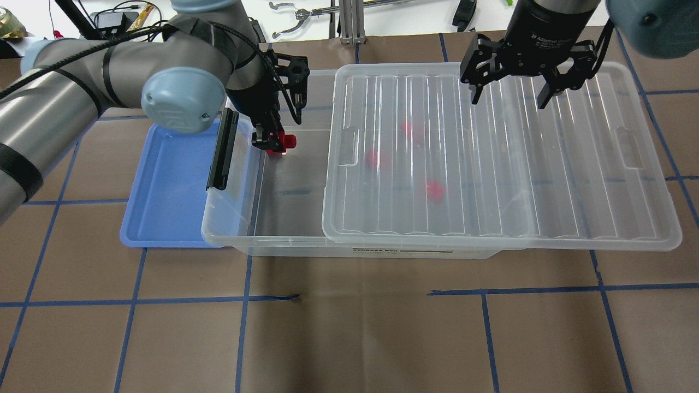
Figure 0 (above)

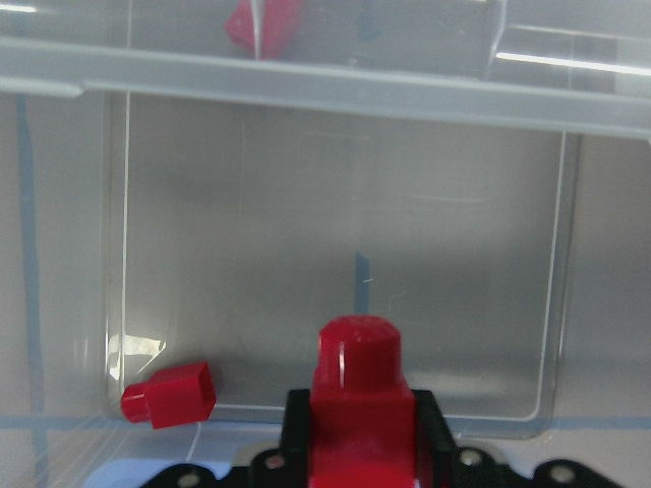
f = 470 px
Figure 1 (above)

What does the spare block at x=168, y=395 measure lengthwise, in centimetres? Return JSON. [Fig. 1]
{"estimate_cm": 6.1}
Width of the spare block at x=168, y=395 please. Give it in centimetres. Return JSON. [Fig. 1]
{"estimate_cm": 3.9}
